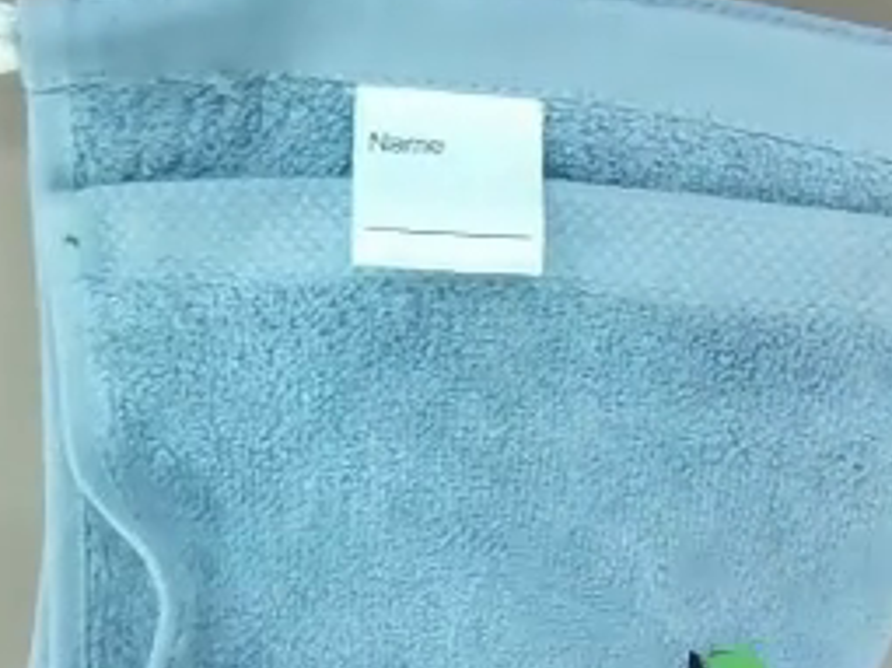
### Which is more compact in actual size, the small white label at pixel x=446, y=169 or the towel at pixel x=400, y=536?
small white label

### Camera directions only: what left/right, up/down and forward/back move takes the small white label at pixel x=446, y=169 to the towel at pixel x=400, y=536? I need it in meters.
0.006 left / 0.062 down / 0.019 forward

